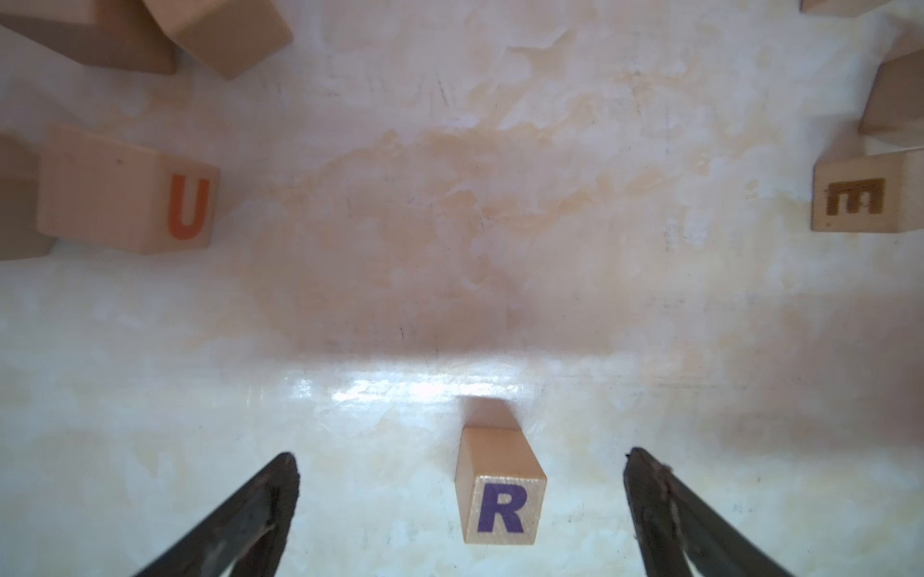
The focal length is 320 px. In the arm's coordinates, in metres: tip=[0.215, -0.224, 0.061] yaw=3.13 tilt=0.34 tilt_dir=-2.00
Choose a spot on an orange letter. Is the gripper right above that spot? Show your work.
Orange letter: pixel (184, 231)
Going straight down, the gripper lands at: (440, 385)
Gap right in the picture ~ -0.086 m
Gap up in the picture ~ 0.064 m
Picture right, in the arm's axes = (cos(yaw), sin(yaw)) = (cos(3.13), sin(3.13)) = (-1.000, 0.012)
Picture up, in the arm's axes = (-sin(yaw), cos(yaw)) = (-0.012, -1.000)
Move = gap right * picture right + gap up * picture up = -0.086 * (-1.000, 0.012) + 0.064 * (-0.012, -1.000) = (0.085, -0.065) m
Target = tip + move = (0.215, -0.224) + (0.085, -0.065) = (0.300, -0.289) m
Distance to move = sqrt(0.085**2 + (-0.065)**2) = 0.107 m
Lined up (within 0.02 m)? 0.107 >= 0.02, so no
